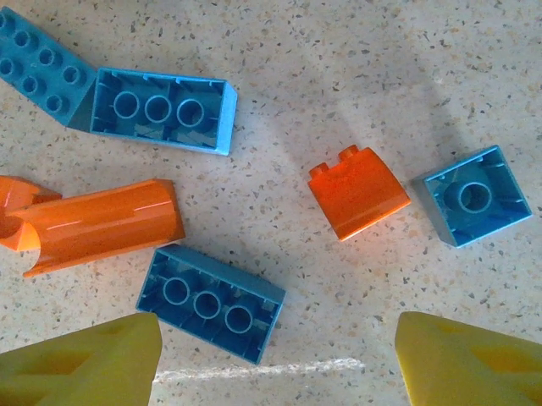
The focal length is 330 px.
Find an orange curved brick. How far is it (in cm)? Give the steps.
Location: (358, 192)
Edges: (322, 208), (389, 169)
Size in pixels = √((389 - 322)² + (208 - 169)²) = 78 px
Actual size ≈ 3.1 cm
Distance from the camera = focal length · actual size / size in pixels = 330 · 3.1 / 78 = 13.1 cm
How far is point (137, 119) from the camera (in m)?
0.16
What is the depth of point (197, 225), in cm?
17.4
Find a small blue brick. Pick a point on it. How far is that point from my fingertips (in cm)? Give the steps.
Where the fingertips would meet: pixel (277, 329), depth ≈ 9.3 cm
Small blue brick: pixel (181, 112), depth ≈ 15.2 cm
Ahead = object depth - fingertip depth = 15.2 - 9.3 = 5.9 cm
Right of the fingertips ≈ -4.3 cm
Down from the fingertips ≈ -7.8 cm
Total distance = √(ahead² + right² + down²) = √(5.9² + (-4.3)² + (-7.8)²) = 10.7 cm
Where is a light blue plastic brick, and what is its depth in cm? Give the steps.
Location: (226, 306)
Edges: (147, 275), (272, 327)
Size in pixels = √((272 - 147)² + (327 - 275)²) = 135 px
Actual size ≈ 6.3 cm
Distance from the camera = focal length · actual size / size in pixels = 330 · 6.3 / 135 = 15.4 cm
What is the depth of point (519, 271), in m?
0.15
